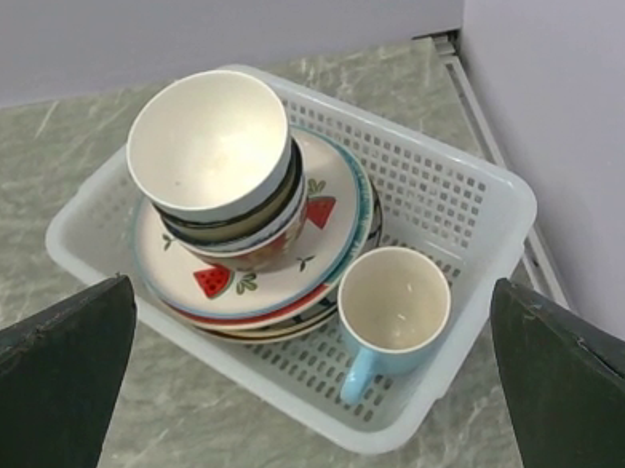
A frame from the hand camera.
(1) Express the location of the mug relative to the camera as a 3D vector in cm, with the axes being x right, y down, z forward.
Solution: (4.9, 5.9, 48.9)
